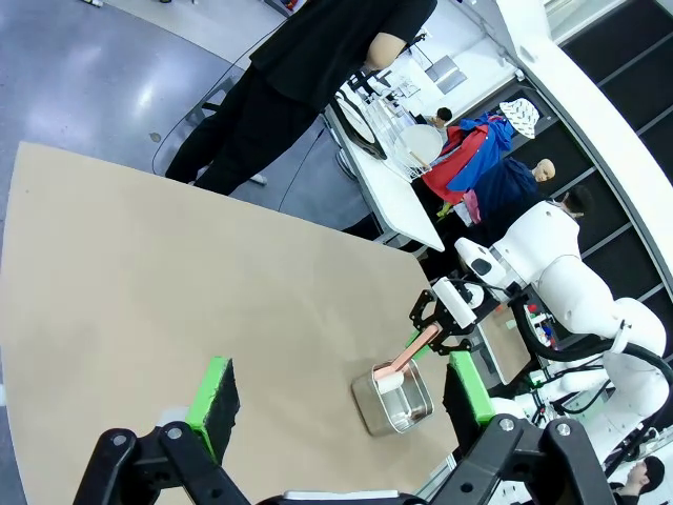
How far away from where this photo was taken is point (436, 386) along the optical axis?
0.89 meters

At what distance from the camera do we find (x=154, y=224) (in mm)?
487

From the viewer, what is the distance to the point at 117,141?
1682 mm

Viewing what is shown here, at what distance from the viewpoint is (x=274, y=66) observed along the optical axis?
3.709 ft

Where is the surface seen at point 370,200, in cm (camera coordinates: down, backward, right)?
(-21.5, -140.0, 13.0)

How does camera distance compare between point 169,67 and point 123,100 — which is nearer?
point 123,100

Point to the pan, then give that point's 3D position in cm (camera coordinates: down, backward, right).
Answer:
(405,407), at (30.1, -72.4, 14.1)

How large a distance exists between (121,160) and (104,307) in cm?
160.1

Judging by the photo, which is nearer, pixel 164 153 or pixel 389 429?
pixel 389 429

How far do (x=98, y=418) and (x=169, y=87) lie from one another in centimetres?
253.3

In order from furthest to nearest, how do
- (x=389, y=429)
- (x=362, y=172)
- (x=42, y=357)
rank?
(x=362, y=172), (x=389, y=429), (x=42, y=357)

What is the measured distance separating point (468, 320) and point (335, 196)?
113.47 inches

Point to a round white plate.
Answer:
[421, 145]

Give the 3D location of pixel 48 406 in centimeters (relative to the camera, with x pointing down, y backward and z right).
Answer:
(13.7, -26.3, -26.6)

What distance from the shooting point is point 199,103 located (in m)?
2.25

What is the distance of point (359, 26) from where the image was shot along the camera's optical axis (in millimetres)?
1015

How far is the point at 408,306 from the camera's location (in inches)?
39.55

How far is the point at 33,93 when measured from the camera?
132.0 cm

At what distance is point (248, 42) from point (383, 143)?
253.5 centimetres
